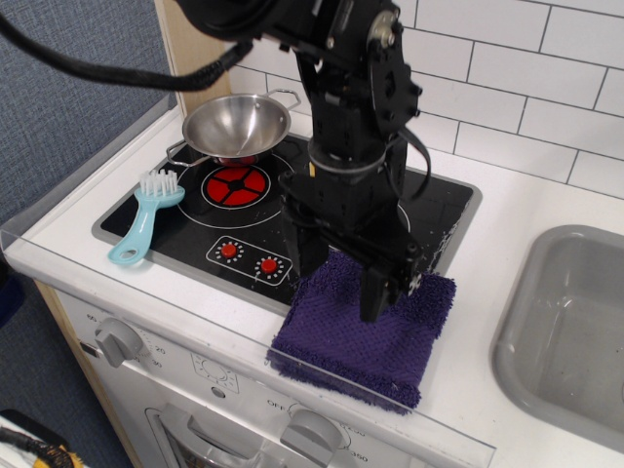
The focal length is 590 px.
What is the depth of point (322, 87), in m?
0.277
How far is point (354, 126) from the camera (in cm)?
27.4
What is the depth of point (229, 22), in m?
0.186
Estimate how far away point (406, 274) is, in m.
0.317
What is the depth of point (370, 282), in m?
0.323
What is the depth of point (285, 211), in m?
0.356
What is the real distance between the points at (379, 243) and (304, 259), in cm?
7.5
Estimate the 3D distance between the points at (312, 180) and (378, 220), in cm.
5.2
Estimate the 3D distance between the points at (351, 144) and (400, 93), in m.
0.033
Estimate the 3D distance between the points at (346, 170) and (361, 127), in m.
0.023
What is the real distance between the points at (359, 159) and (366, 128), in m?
0.016
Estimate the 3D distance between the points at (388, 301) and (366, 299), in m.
0.028
